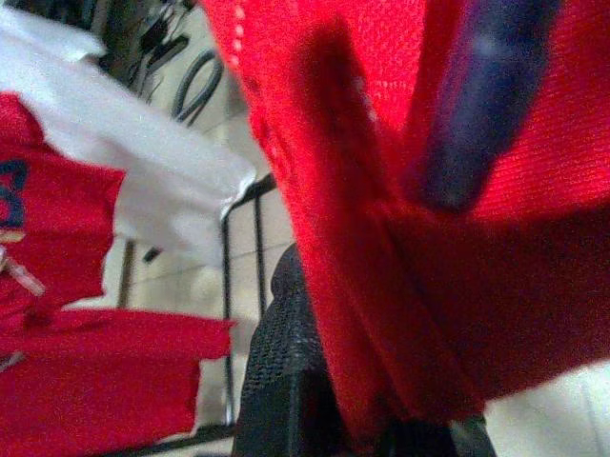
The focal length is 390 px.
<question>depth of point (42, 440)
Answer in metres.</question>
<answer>~0.646 m.</answer>
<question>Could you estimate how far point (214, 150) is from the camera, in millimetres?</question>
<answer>~1001 mm.</answer>
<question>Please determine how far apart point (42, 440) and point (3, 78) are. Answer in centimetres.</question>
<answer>~64.6 cm.</answer>
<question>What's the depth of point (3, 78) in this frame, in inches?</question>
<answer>~27.5 in.</answer>
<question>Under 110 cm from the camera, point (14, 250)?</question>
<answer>Yep.</answer>
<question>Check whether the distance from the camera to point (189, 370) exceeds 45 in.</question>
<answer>Nope.</answer>
